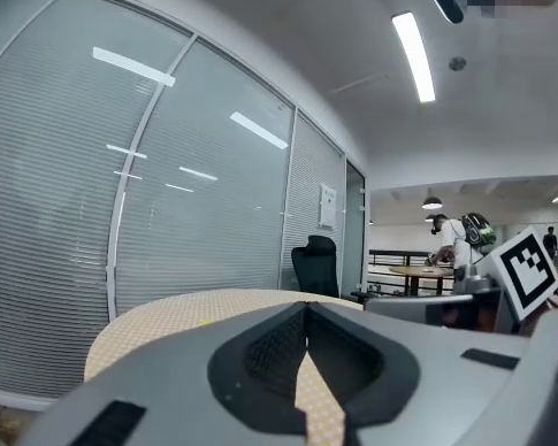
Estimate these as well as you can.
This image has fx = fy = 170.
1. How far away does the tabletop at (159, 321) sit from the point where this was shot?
46.6 centimetres
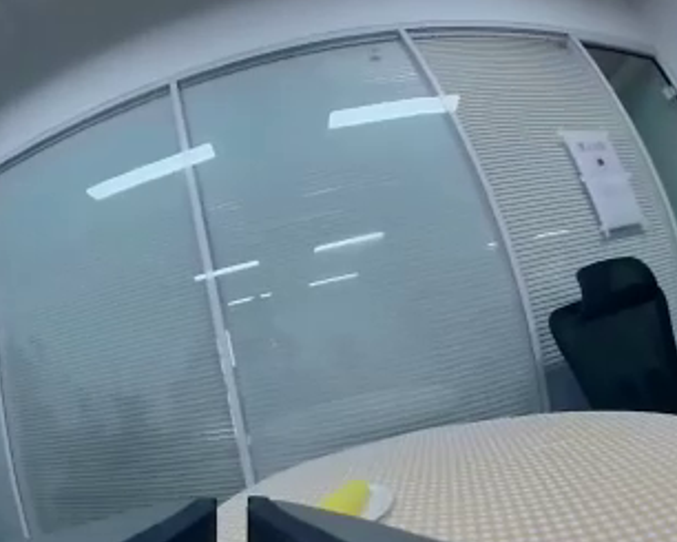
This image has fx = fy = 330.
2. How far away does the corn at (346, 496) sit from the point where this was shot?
51.0 centimetres
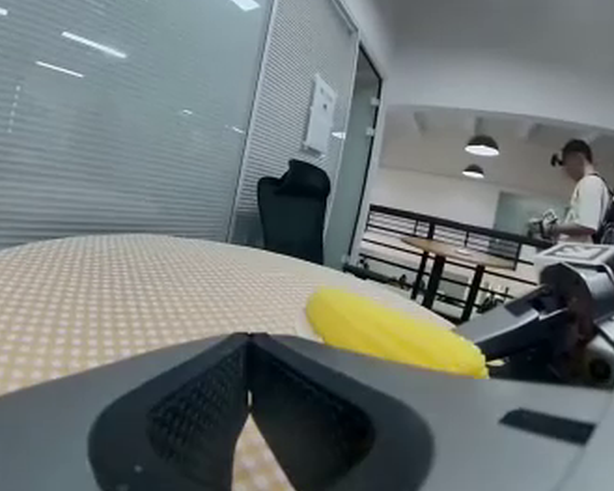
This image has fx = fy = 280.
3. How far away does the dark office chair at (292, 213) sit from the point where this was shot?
130.5 centimetres
